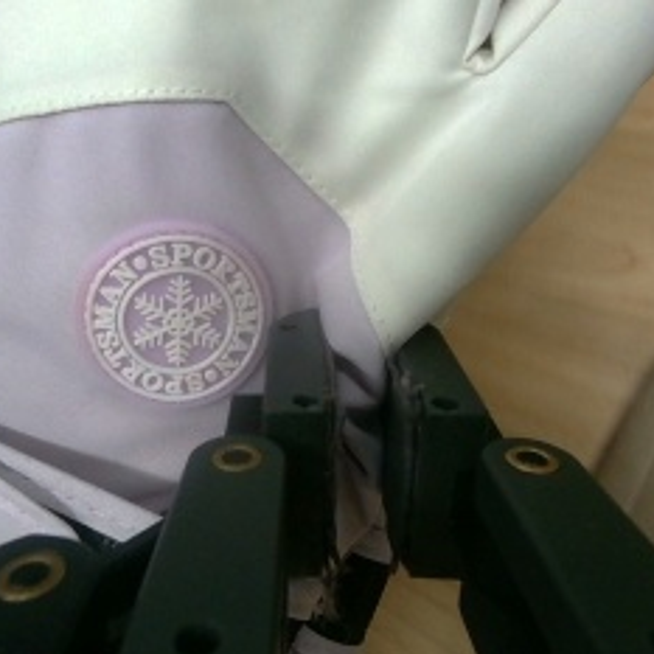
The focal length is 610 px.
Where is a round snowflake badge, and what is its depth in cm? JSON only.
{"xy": [175, 318], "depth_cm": 8.5}
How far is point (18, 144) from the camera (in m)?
0.080
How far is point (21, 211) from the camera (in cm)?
8.1
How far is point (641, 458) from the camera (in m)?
0.170
